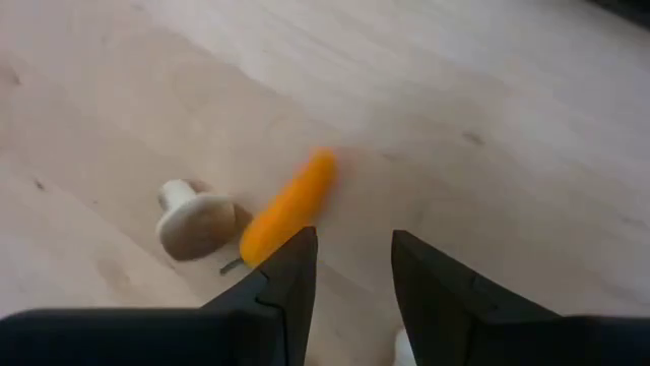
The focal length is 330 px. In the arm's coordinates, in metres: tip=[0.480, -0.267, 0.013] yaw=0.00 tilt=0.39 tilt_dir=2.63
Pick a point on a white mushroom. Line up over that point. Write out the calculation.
White mushroom: pixel (197, 224)
Spot straight below the gripper: (363, 235)
Error right in the picture ≈ -0.056 m
Error up in the picture ≈ 0.003 m
Picture right, in the arm's axes = (cos(yaw), sin(yaw)) = (cos(0.00), sin(0.00)) = (1.000, 0.000)
Picture up, in the arm's axes = (-sin(yaw), cos(yaw)) = (0.000, 1.000)
Move = error right · picture right + error up · picture up = -0.056 · (1.000, 0.000) + 0.003 · (0.000, 1.000) = (-0.056, 0.003) m
Goal = tip + move = (0.480, -0.267) + (-0.056, 0.003) = (0.424, -0.264) m
Distance to move = √((-0.056)² + 0.003²) = 0.056 m
Lined up before the move (within 0.02 m)? 0.056 ≥ 0.02, so no
